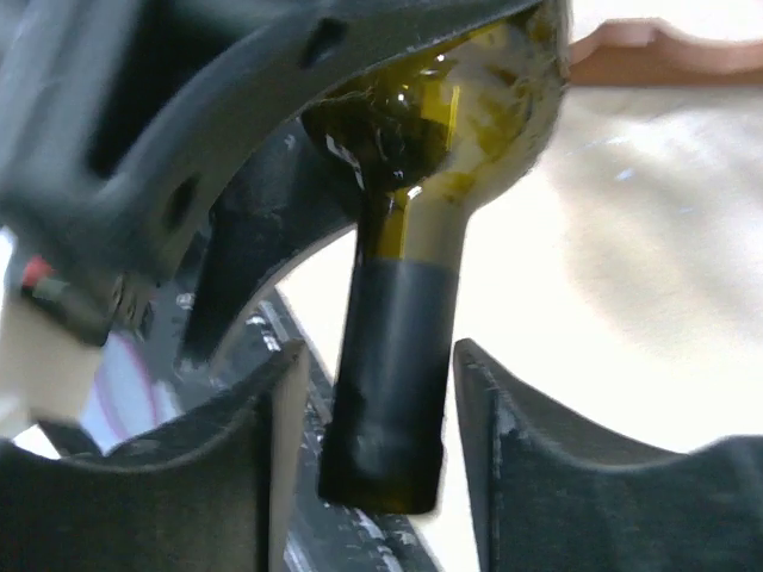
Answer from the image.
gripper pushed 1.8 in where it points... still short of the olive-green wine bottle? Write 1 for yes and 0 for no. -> 0
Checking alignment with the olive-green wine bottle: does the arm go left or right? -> right
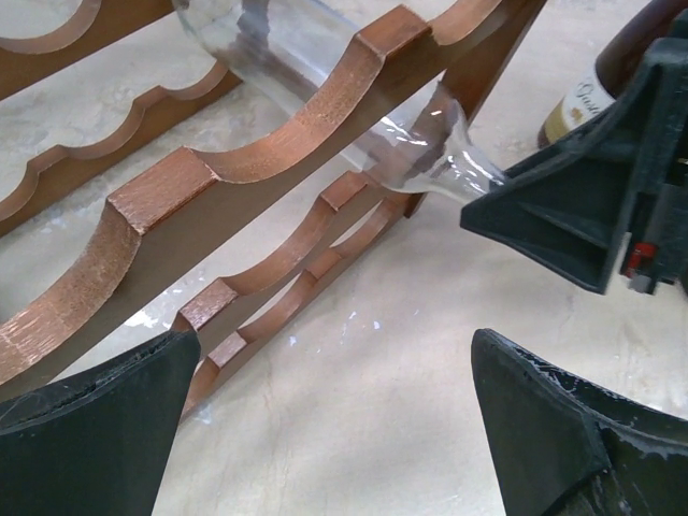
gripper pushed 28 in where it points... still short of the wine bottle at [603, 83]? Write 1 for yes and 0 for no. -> 0
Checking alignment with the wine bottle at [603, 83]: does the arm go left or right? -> right
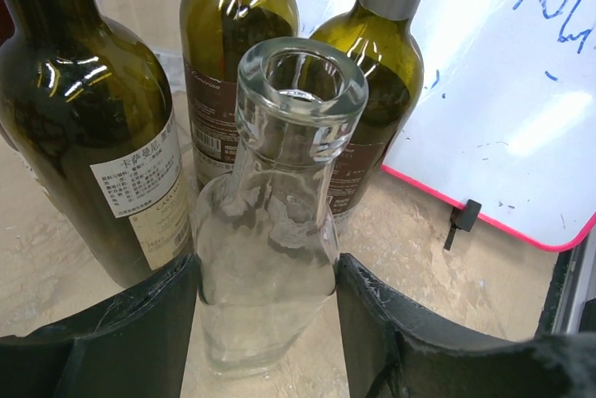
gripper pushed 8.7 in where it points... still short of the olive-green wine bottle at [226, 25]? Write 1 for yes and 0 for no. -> 0
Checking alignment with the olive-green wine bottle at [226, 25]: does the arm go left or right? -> left
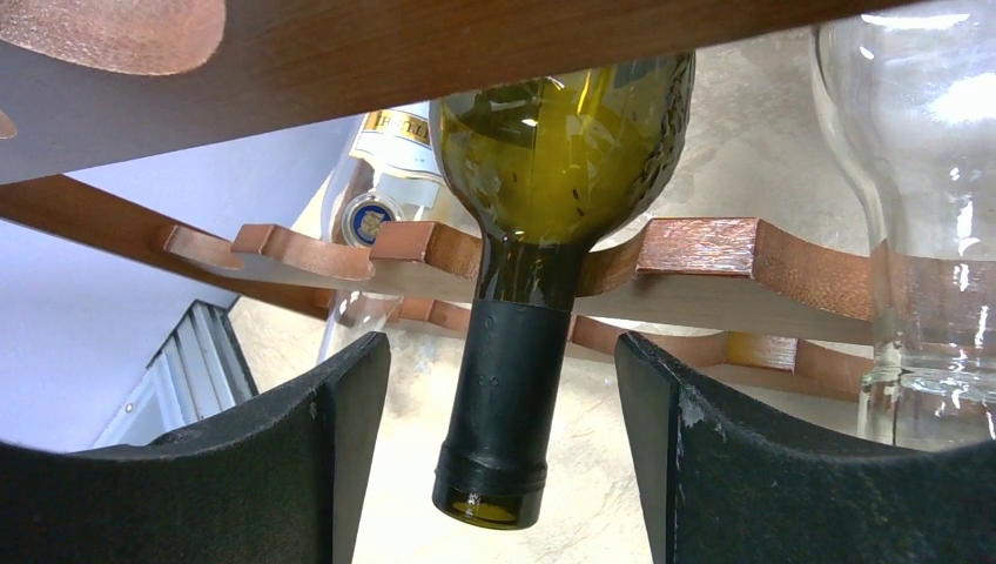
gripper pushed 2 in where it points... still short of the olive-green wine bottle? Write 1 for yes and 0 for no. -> 0
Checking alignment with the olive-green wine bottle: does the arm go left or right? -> right
